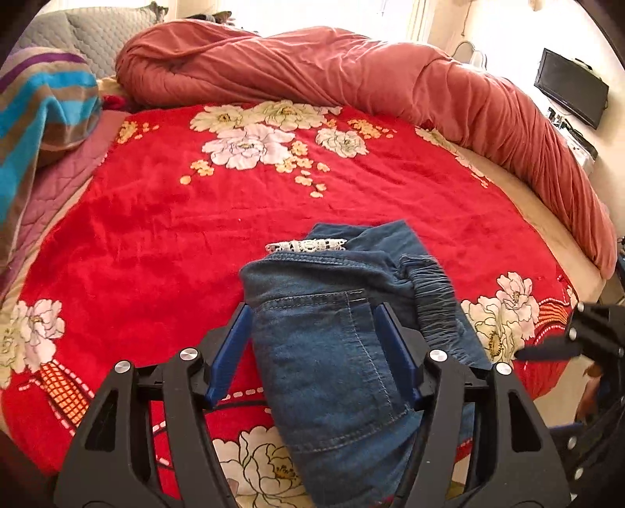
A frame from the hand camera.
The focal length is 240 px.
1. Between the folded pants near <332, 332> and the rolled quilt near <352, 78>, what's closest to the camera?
the folded pants
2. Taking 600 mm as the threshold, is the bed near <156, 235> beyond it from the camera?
nope
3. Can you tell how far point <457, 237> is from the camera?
299 mm
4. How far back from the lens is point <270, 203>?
281 mm
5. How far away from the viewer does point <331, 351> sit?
136 mm
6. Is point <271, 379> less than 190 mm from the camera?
yep
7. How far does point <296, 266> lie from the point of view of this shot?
173 mm
